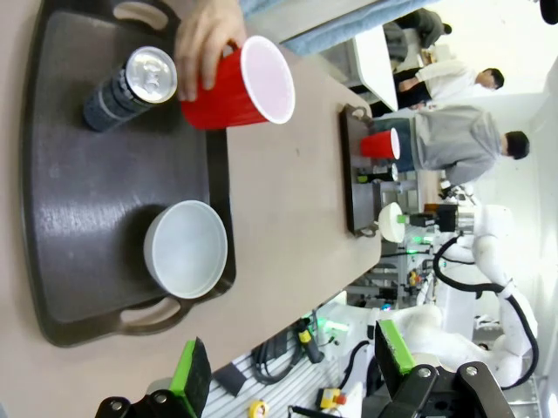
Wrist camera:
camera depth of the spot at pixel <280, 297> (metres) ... 0.631
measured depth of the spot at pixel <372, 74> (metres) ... 1.449
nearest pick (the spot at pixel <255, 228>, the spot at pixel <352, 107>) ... spot at pixel <255, 228>
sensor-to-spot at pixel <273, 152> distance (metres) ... 0.615
